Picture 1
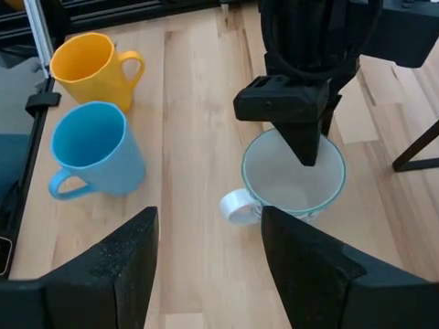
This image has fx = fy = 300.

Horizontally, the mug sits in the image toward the right.
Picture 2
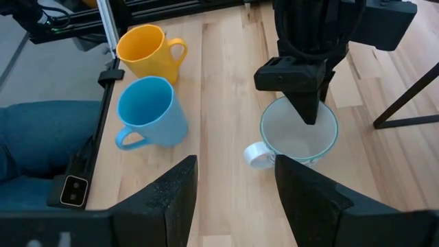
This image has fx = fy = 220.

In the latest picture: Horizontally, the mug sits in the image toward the right.
